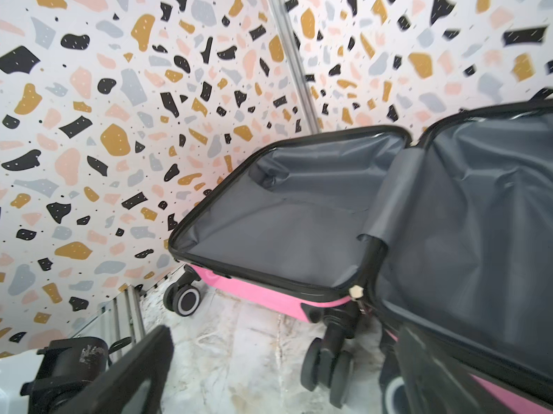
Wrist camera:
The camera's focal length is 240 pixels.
Euclidean distance to the black wheel located at x=309, y=366 from fingertips - 22.4 centimetres
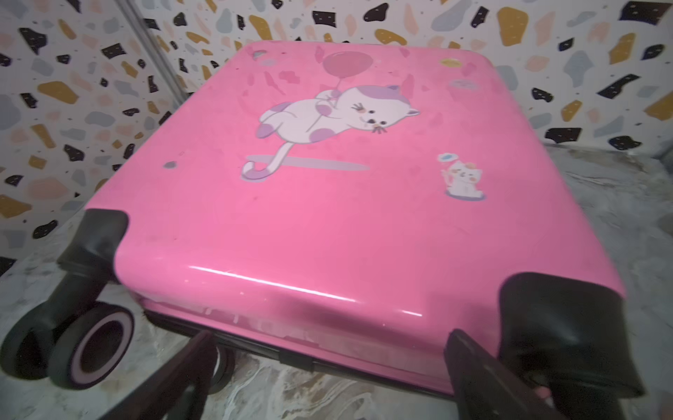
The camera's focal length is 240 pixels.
Euclidean distance to the black wheel located at x=89, y=349 from fingertips - 19.4 centimetres
